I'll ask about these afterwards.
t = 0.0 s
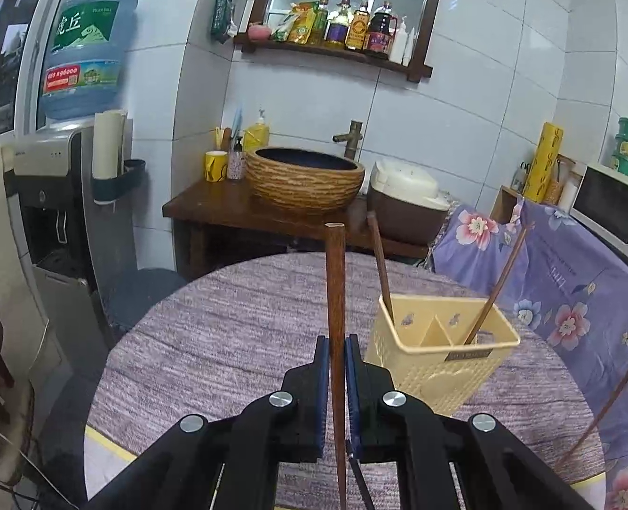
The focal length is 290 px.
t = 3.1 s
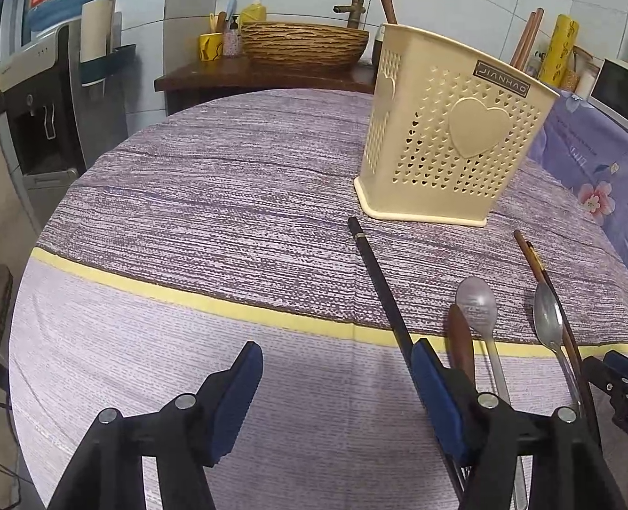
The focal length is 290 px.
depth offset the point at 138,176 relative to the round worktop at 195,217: 36 millimetres
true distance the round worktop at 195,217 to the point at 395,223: 166 millimetres
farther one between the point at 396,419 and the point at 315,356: the point at 315,356
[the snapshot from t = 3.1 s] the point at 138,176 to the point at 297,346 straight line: 243 millimetres
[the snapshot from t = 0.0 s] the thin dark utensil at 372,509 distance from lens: 195 millimetres
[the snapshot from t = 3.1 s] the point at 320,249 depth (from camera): 207 millimetres
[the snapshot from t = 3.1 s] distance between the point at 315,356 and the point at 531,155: 970 millimetres
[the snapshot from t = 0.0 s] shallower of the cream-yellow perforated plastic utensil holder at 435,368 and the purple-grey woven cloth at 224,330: the cream-yellow perforated plastic utensil holder
